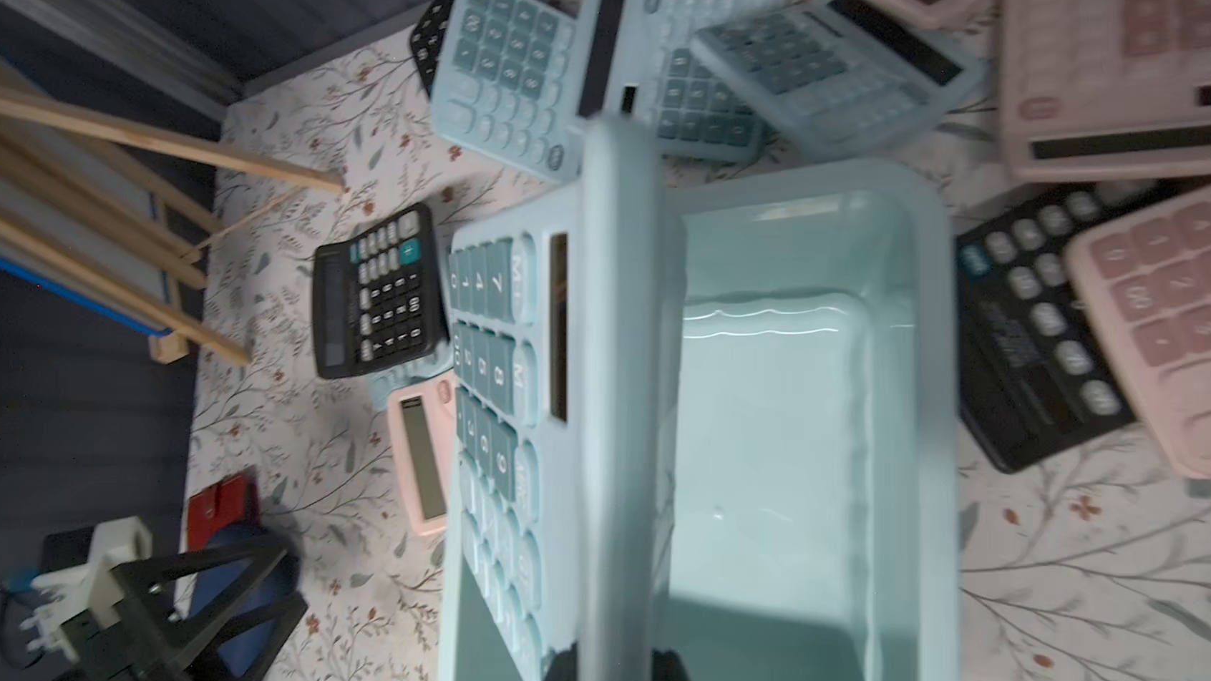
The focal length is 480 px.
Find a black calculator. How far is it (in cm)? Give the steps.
Location: (378, 293)
Edges: (366, 232), (385, 368)
Apparent span = √((385 - 366)² + (368 - 232)²) = 137 px
Actual span ≈ 11.6 cm
Depth = focal length × actual span / apparent span = 480 × 11.6 / 137 = 40.6 cm
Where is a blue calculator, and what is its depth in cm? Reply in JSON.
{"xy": [846, 79], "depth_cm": 28.3}
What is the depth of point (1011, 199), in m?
0.288
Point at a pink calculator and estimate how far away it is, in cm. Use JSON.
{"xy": [1184, 290], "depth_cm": 23.0}
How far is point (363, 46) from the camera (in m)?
0.544
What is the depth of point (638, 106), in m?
0.358
